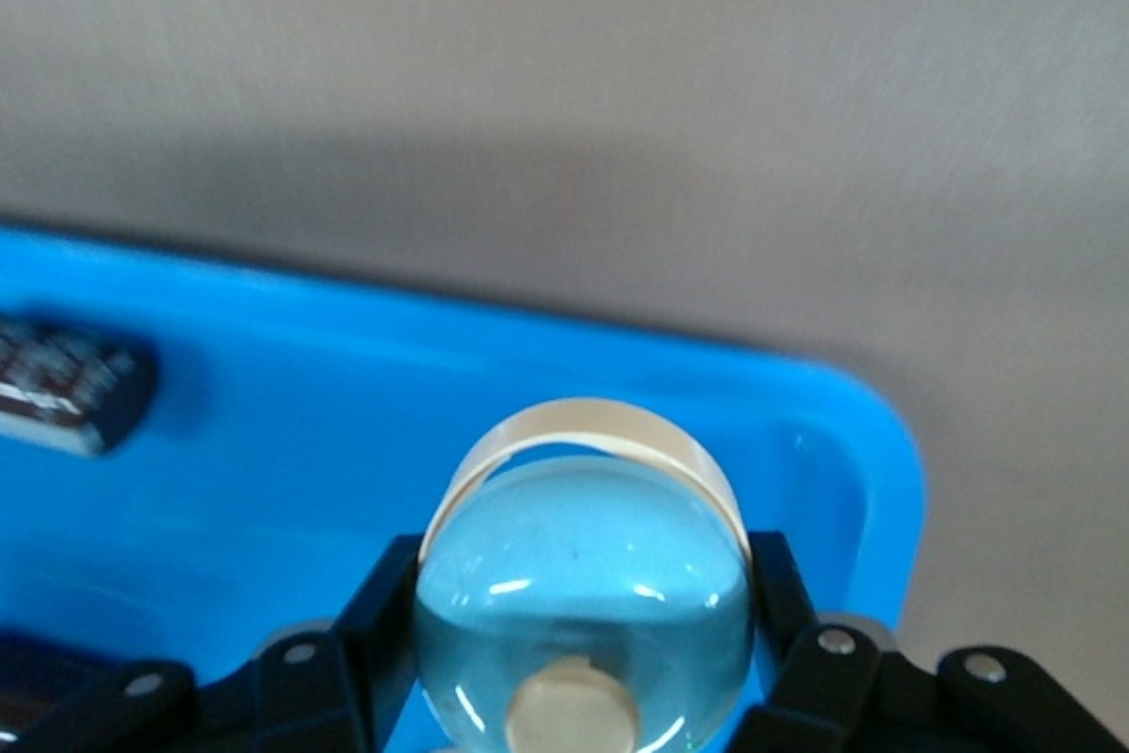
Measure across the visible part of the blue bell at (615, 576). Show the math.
Real span ≈ 5.5 cm
Edge pixels: (418, 576), (751, 576)
Span in pixels = 751 - 418 = 333 px
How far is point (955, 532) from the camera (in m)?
0.217
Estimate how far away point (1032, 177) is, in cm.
19.8
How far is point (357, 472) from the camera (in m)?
0.217
